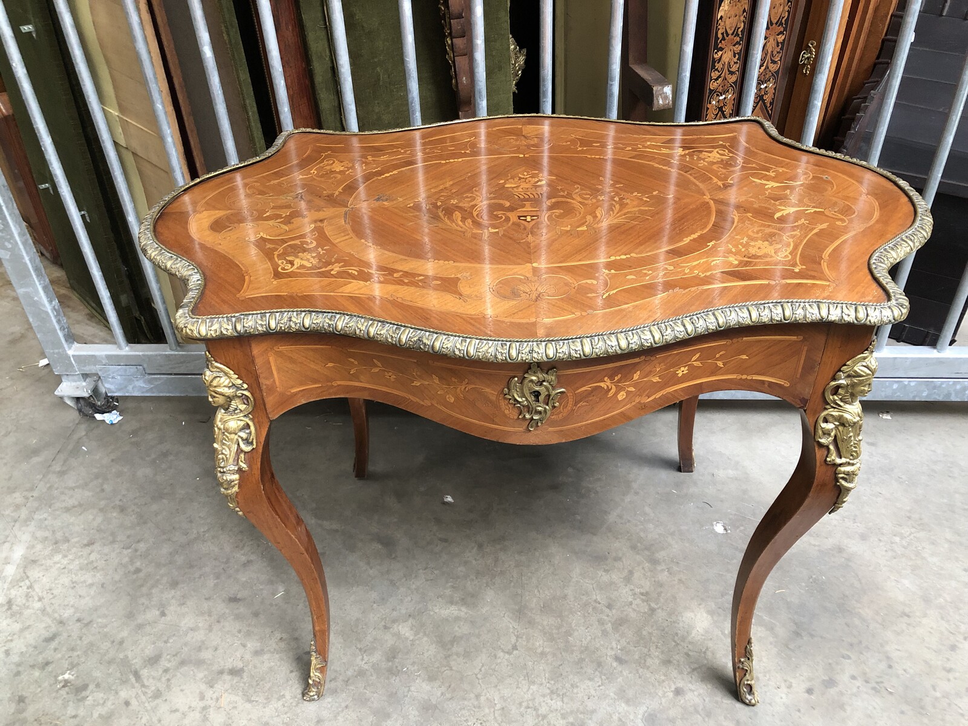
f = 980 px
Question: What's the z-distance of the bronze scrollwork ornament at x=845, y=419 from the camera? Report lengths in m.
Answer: 1.34 meters

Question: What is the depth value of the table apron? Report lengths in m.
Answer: 1.28 meters

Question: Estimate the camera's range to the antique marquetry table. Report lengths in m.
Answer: 1.26 meters

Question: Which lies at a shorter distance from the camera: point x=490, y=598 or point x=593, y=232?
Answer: point x=593, y=232

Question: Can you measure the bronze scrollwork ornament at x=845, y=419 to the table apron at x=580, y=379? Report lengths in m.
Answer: 0.38 meters

